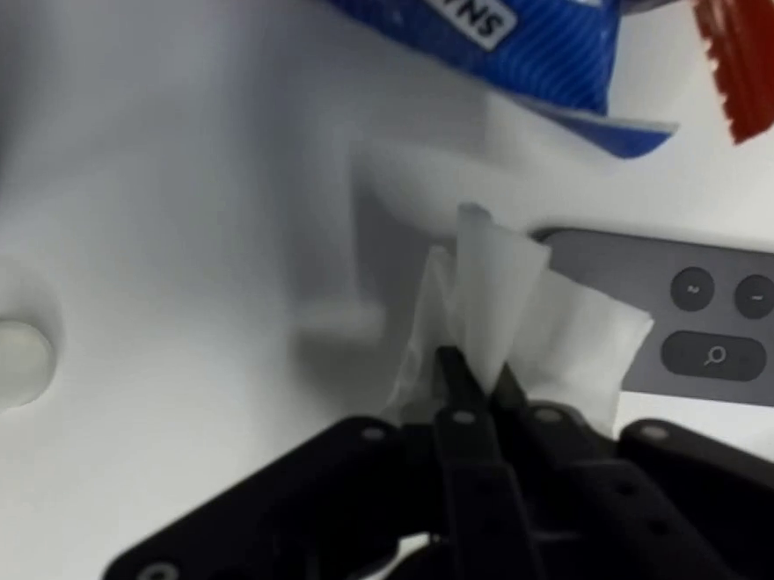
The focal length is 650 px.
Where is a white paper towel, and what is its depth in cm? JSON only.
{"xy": [502, 308], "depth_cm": 15.7}
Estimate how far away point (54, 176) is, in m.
0.185
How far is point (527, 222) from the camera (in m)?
0.194
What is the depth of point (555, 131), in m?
0.192
